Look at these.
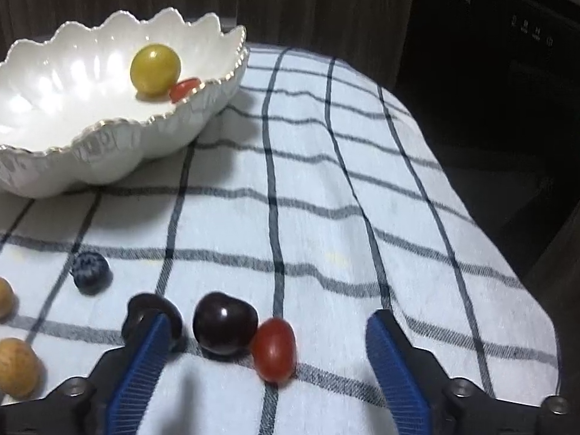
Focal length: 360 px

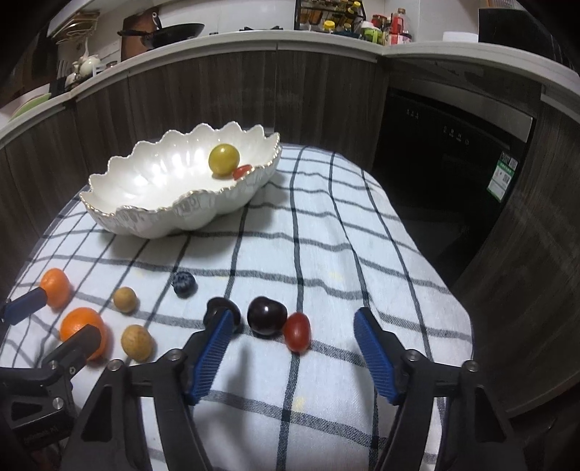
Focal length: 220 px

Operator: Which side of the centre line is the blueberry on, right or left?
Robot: left
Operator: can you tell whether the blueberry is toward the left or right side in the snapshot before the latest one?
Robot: left
